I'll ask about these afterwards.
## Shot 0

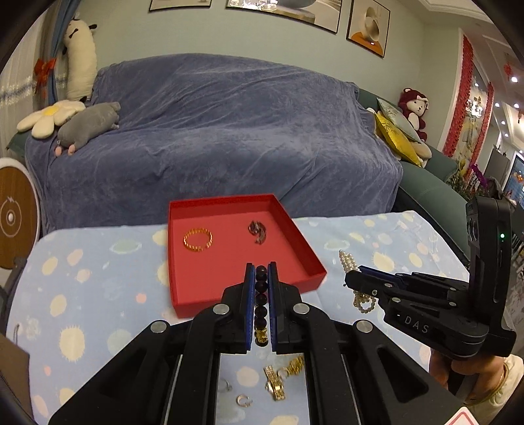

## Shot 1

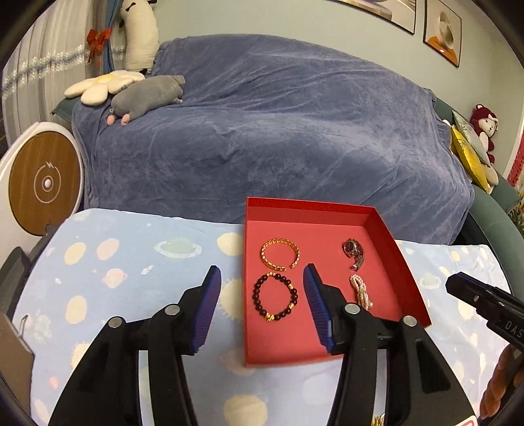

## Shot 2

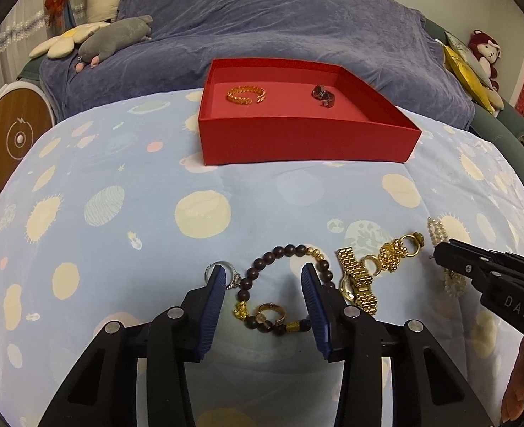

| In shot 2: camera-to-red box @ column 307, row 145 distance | 7.7 inches |
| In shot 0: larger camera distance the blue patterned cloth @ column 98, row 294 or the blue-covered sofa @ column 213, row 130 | the blue-covered sofa |
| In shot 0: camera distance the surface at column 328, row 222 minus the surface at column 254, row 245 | 3.6 inches |
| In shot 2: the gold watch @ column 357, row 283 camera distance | 5.1 inches |
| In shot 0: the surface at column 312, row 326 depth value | 2.5 inches |
